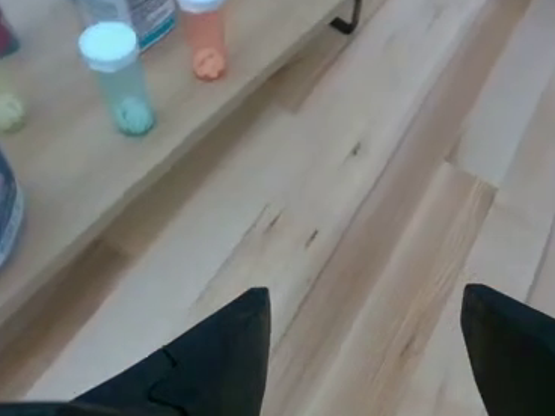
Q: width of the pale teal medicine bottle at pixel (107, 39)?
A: 23 mm.
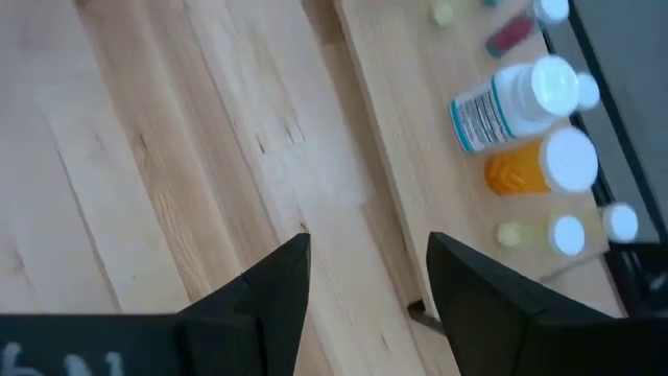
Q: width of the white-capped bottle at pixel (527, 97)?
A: 48 mm.
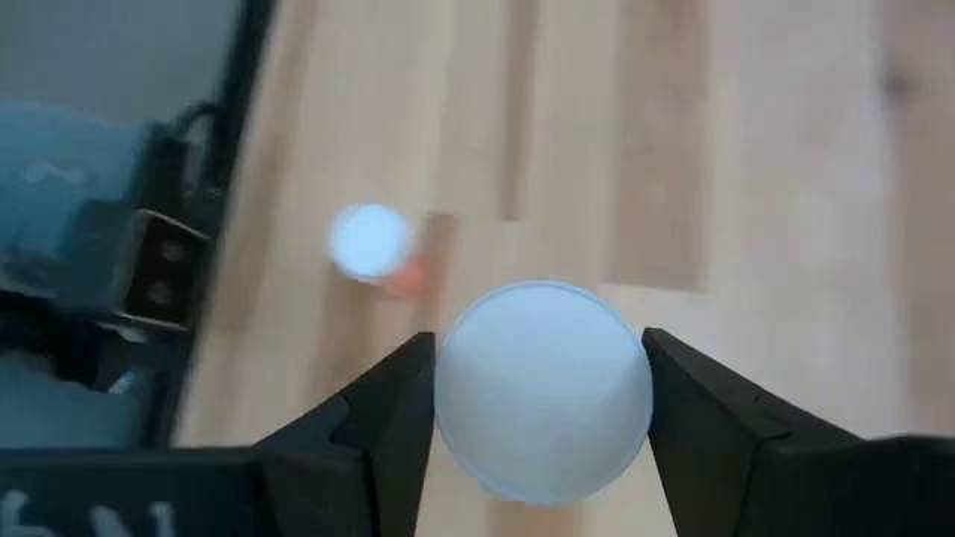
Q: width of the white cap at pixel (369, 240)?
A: 28 mm.
